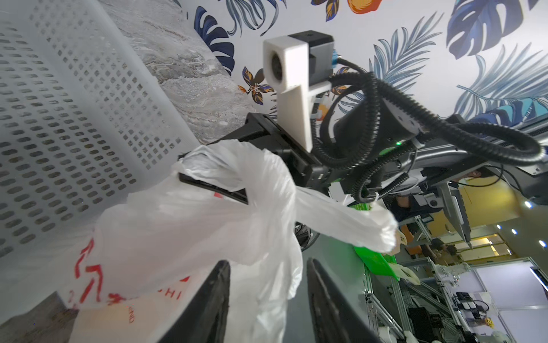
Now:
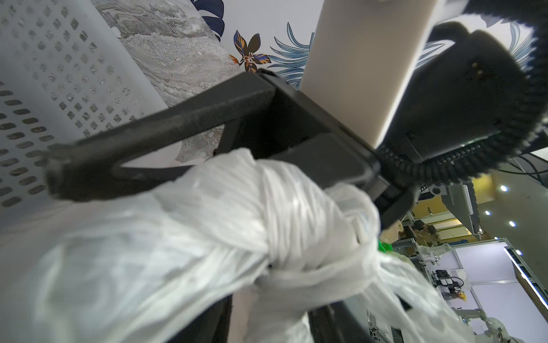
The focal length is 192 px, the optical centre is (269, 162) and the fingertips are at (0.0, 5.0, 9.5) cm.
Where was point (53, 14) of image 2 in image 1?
[122, 74]
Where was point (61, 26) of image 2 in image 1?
[126, 81]
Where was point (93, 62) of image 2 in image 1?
[144, 103]
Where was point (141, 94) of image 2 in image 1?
[176, 127]
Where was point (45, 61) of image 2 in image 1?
[114, 105]
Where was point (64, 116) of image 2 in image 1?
[126, 144]
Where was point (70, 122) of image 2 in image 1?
[129, 148]
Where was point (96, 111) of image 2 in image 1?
[147, 140]
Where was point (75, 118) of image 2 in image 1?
[133, 145]
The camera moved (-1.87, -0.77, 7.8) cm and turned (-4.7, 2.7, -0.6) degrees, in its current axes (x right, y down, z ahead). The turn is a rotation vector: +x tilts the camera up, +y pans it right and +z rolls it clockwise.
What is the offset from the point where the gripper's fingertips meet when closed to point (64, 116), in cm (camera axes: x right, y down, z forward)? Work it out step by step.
In image 1: (126, 144)
Lens distortion: small
Without the rotation = (126, 144) rotated by (4.7, -2.7, 0.6) degrees = (110, 125)
Shift in x = 110 − 64 = 46 px
Pixels from centre = 110 − 269 = -159 px
Depth = (focal length × move right − pixels from centre × move ahead) / shift = (192 × (-1.87) − (-159) × 7.8) / 46 = (-359.04 − (-1240.2)) / 46 = 881.16 / 46 = 19.2 cm
Right of the camera ≈ -20.6 cm
Down from the camera ≈ -4.3 cm
Offset = (right, down, depth) − fingertips = (-20.6, -4.3, 19.2) − (0.0, 5.0, 9.5) = (-20.6, -9.3, 9.7) cm
If I closed now, would that point be between the fingertips? no
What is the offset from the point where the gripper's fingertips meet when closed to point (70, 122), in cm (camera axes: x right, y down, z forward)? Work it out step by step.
In image 1: (129, 148)
Lens distortion: small
Without the rotation = (129, 148) rotated by (4.7, -2.7, 0.6) degrees = (113, 130)
Shift in x = 113 − 70 = 43 px
Pixels from centre = 113 − 269 = -156 px
Depth = (focal length × move right − pixels from centre × move ahead) / shift = (192 × (-1.87) − (-156) × 7.8) / 43 = (-359.04 − (-1216.8)) / 43 = 857.76 / 43 = 19.9 cm
Right of the camera ≈ -20.7 cm
Down from the camera ≈ -3.9 cm
Offset = (right, down, depth) − fingertips = (-20.7, -3.9, 19.9) − (0.0, 5.0, 9.5) = (-20.7, -8.9, 10.4) cm
If I closed now, would that point be between the fingertips? no
